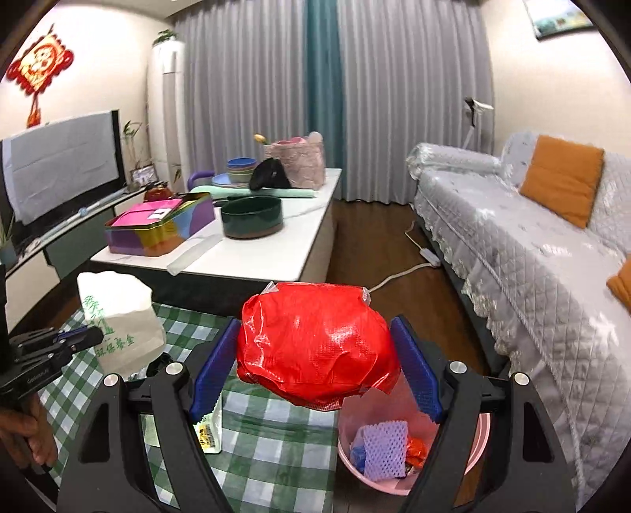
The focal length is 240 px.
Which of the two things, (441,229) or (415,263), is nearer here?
(441,229)

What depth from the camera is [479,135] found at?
4.907 feet

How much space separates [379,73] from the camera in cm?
156.0

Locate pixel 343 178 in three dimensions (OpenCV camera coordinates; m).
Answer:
(0.256, -0.719, 2.089)

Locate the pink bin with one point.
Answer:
(410, 474)

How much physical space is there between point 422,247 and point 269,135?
1.60 m

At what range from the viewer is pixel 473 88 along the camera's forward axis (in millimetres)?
1415

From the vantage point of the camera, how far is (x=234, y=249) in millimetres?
454

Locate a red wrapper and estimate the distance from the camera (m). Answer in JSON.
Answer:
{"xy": [316, 347], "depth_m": 0.092}

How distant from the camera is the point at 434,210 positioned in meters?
1.16

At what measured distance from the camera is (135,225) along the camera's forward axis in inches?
16.11

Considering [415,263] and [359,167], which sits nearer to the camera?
[415,263]

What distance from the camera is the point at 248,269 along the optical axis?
0.39 meters

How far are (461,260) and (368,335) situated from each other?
2.916 feet

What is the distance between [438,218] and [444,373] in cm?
118.2

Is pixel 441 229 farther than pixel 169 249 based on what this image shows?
Yes

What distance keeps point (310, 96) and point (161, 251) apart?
1882 millimetres

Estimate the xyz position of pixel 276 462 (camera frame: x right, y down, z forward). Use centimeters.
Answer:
(-4.5, 23.2, 20.2)

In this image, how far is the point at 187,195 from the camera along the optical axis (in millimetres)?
600
